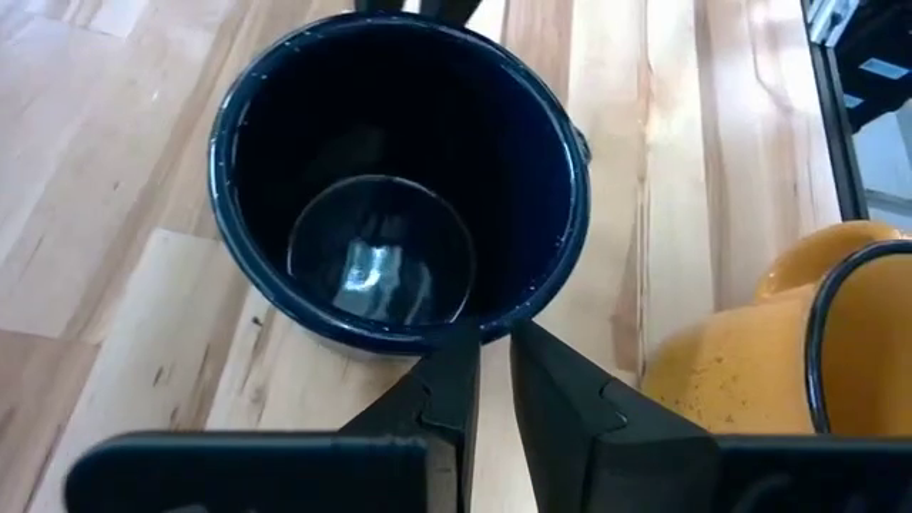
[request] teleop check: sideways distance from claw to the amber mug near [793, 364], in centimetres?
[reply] Maybe 8.7 centimetres right.
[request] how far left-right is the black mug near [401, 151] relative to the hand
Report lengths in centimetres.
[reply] Looks like 3.0 centimetres left.
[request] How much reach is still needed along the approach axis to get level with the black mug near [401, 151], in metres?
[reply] The black mug near [401, 151]: 0.067 metres.
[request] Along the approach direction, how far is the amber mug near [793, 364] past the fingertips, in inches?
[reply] About 0.7 inches along the axis.
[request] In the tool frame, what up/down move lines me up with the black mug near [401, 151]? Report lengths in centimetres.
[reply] It's 3.6 centimetres up in the gripper's frame.
